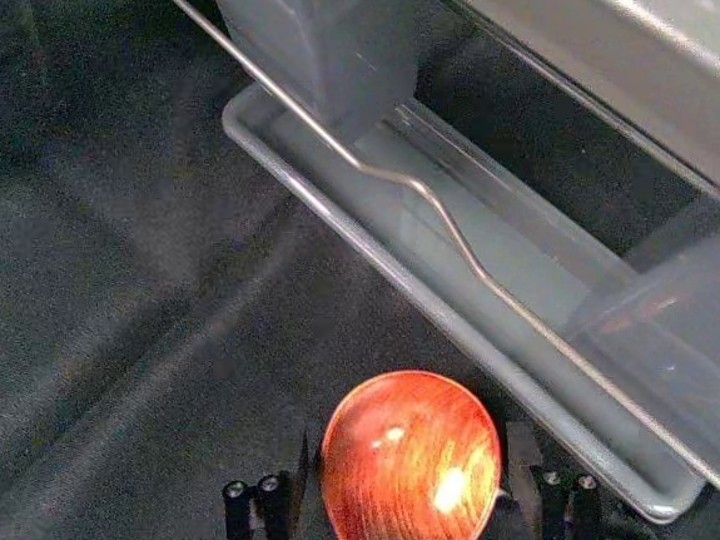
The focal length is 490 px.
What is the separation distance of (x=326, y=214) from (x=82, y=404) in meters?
0.12

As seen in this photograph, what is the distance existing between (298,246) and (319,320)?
0.04 meters

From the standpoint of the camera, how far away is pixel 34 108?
245mm

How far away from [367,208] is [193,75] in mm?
119

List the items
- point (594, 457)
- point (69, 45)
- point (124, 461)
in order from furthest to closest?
point (69, 45)
point (124, 461)
point (594, 457)

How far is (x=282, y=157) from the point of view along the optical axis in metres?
0.22

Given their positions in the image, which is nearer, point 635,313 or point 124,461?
point 635,313

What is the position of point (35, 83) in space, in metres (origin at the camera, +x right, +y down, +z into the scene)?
(-0.164, -0.095, 0.250)

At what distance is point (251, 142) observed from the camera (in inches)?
8.40

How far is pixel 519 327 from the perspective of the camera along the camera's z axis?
0.629 feet

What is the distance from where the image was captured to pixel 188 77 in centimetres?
24.7

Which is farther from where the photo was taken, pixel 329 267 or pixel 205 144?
pixel 205 144

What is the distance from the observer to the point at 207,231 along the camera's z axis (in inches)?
8.66

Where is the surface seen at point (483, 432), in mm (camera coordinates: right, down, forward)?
(41, 54, 164)

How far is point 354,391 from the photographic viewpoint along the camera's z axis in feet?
0.56

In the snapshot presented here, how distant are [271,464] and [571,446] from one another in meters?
0.11

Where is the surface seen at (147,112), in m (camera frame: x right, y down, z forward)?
(-0.104, -0.078, 0.242)

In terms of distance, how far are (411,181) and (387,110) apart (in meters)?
0.08

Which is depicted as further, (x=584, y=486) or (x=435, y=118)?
(x=435, y=118)

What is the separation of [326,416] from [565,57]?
0.16 meters

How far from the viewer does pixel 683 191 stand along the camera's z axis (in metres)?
0.22

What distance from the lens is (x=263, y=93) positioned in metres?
0.22

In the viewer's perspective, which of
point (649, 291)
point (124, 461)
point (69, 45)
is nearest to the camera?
point (649, 291)
